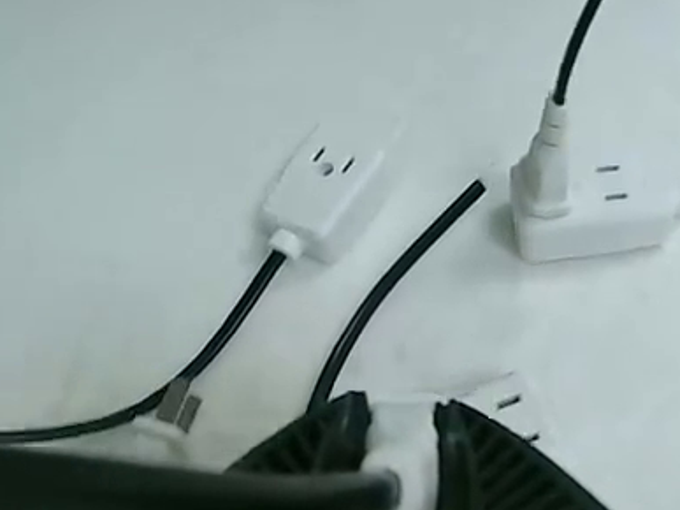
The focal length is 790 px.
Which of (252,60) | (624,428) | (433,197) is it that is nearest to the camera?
(624,428)

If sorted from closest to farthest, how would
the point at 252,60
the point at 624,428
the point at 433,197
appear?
the point at 624,428, the point at 433,197, the point at 252,60

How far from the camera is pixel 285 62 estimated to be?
34.0 cm

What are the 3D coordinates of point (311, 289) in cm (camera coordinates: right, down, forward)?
(-0.9, 1.2, 27.0)

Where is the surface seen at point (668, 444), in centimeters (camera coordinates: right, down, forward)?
(9.4, 5.4, 21.6)

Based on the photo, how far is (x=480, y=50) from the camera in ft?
1.067

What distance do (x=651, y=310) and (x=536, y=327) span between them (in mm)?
37

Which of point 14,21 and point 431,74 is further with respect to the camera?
point 14,21

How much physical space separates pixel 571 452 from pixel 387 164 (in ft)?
0.391

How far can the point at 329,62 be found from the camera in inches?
13.21

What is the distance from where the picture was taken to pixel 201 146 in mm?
318

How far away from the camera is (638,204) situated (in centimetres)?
24.6

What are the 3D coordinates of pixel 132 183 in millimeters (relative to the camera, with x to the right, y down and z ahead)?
(-77, -26, 313)

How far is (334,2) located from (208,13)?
0.056 meters

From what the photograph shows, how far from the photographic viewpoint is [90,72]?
355 millimetres

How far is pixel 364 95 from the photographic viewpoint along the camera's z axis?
0.320 m

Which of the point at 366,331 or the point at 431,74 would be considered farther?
the point at 431,74

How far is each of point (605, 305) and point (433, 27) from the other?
0.152 meters

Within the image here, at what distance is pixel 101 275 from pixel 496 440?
0.663 feet

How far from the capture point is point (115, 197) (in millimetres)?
309

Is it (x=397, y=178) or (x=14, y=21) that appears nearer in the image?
(x=397, y=178)

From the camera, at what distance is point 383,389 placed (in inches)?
9.55

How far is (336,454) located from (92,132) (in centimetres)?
24.9
